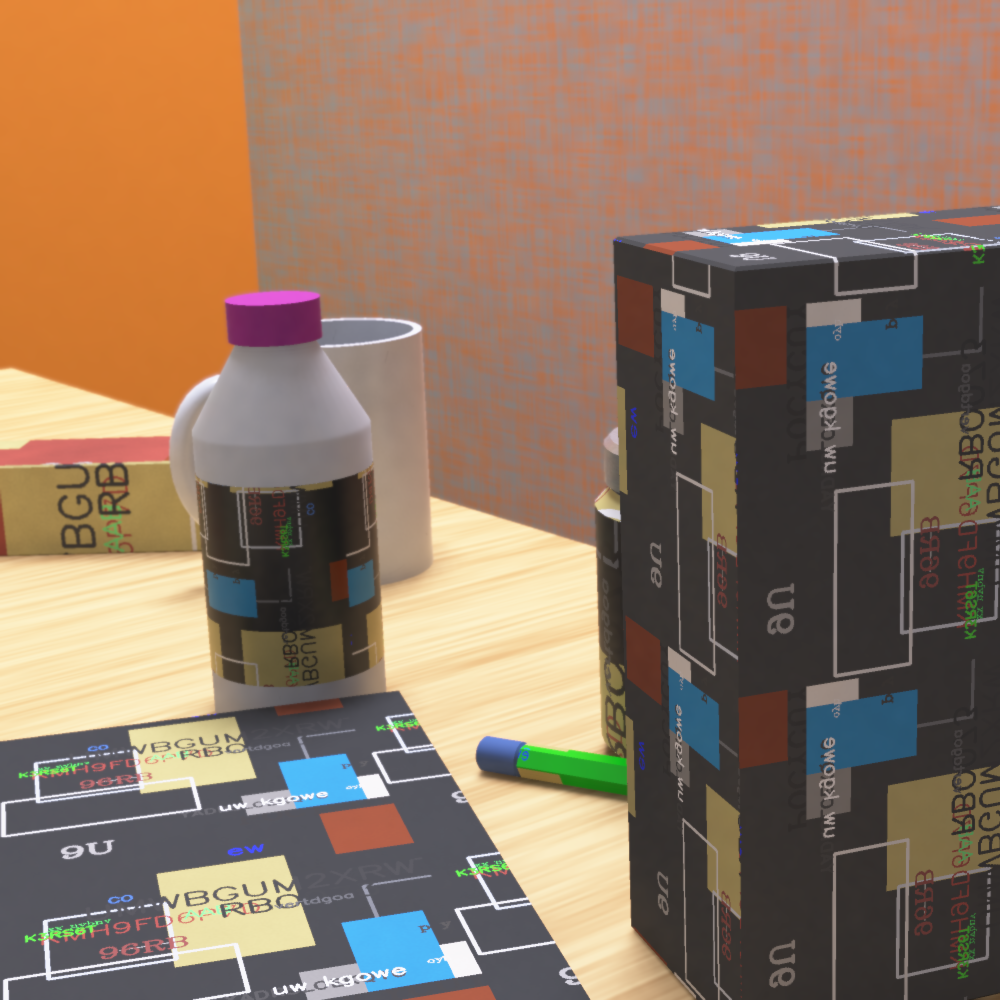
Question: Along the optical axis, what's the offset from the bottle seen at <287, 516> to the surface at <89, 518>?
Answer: 0.227 meters.

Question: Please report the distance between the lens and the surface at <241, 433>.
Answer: 0.585 meters.

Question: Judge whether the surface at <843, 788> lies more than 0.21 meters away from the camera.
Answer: Yes.

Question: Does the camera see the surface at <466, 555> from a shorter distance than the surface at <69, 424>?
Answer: Yes.

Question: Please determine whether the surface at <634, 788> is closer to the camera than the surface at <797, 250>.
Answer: No.

